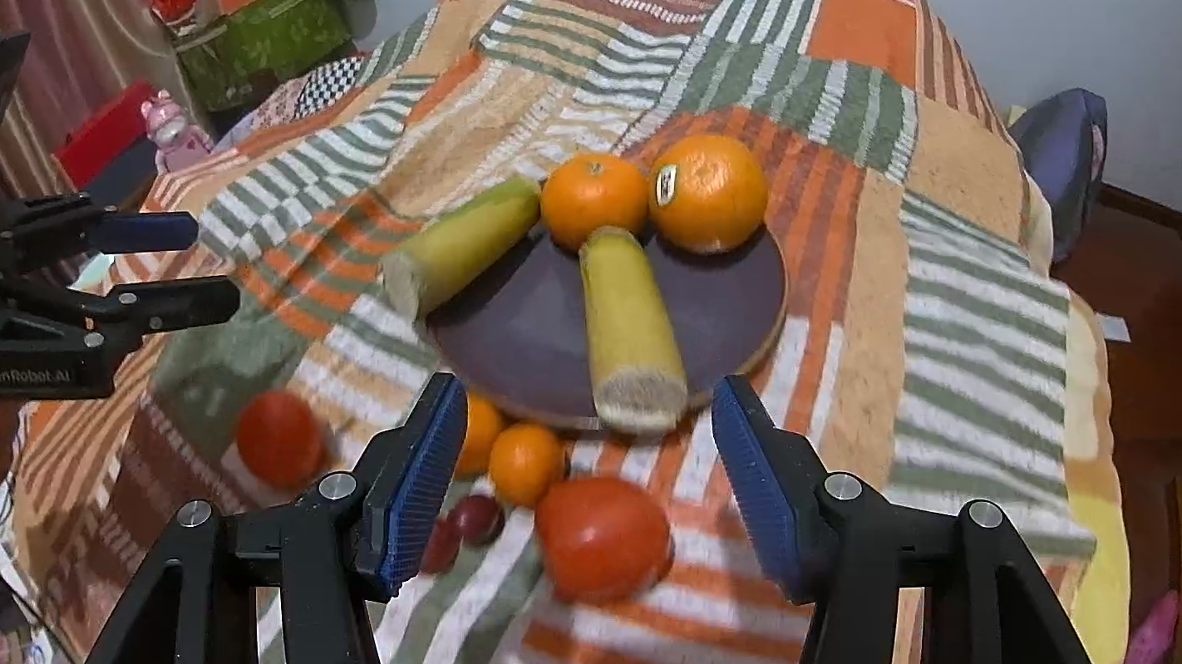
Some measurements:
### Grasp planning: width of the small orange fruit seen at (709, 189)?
roughly 0.06 m

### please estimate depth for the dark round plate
0.26 m from the camera.

